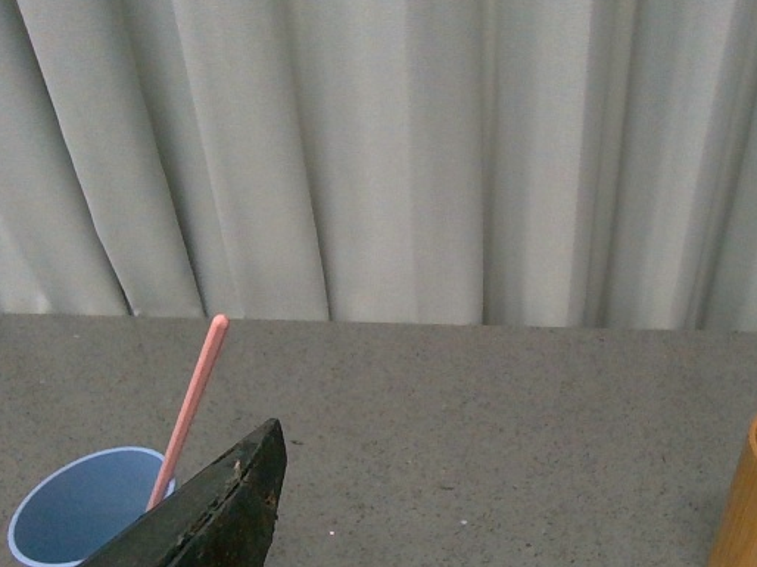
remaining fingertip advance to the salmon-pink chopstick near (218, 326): 157 mm.
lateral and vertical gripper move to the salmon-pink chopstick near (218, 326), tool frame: Left 125 mm / down 78 mm.
